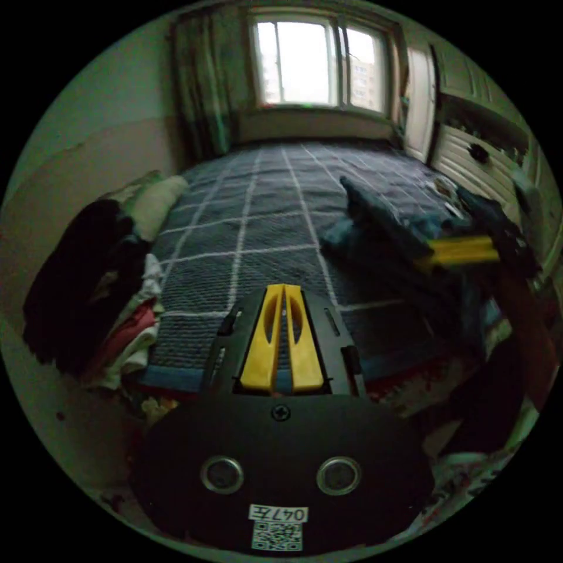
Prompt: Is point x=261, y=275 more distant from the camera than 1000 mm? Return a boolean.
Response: false

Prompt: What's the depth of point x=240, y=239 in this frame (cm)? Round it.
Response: roughly 51 cm

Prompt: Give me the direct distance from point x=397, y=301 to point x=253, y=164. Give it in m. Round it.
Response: roughly 1.34 m

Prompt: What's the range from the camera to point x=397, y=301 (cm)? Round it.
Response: roughly 35 cm

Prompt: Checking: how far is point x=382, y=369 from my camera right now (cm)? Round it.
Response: roughly 27 cm

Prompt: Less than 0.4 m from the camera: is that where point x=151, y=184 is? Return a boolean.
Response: false

